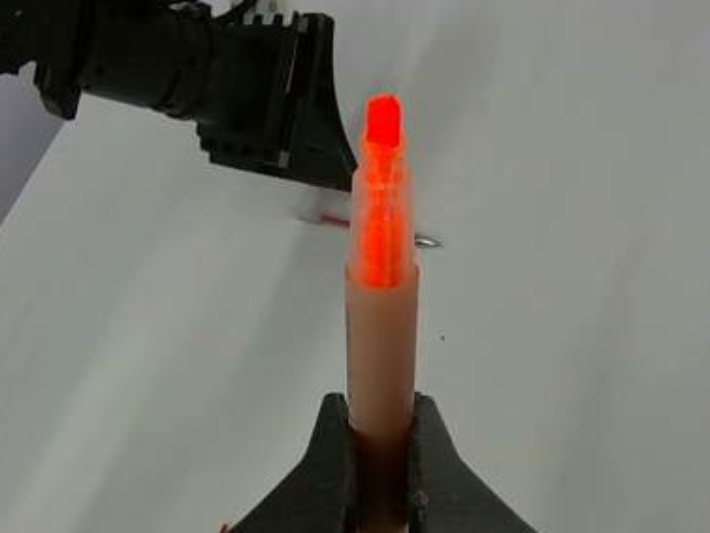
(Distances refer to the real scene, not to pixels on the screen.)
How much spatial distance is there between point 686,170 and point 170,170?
0.435 meters

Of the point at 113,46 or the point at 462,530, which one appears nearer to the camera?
the point at 462,530

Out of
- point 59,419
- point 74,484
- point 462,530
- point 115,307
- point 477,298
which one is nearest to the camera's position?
point 462,530

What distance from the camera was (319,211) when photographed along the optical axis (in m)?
0.533

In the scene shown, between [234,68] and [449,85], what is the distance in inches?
6.96

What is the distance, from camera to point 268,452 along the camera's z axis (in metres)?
0.440

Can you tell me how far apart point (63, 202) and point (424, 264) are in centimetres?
42.7

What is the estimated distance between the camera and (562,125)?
0.463 m

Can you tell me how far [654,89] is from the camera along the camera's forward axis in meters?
0.442

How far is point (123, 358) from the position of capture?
556 mm

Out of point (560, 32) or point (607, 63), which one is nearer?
point (607, 63)

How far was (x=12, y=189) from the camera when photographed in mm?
838

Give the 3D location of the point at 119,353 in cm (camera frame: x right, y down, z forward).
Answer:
(-17.7, 6.6, 56.2)

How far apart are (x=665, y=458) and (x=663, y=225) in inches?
5.12

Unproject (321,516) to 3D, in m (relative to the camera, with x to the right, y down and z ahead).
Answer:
(-0.004, 0.030, 0.086)

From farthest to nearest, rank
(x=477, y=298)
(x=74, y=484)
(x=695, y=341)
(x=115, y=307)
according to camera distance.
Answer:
(x=115, y=307), (x=74, y=484), (x=477, y=298), (x=695, y=341)

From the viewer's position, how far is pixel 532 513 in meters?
0.341

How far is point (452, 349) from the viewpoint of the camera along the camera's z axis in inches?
16.31

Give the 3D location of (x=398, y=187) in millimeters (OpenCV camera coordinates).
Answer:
(6, -10, 99)

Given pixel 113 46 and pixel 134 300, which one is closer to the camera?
pixel 113 46

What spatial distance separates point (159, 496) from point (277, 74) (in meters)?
0.270

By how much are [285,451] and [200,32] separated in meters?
0.240

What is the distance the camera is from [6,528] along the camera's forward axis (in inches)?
20.54
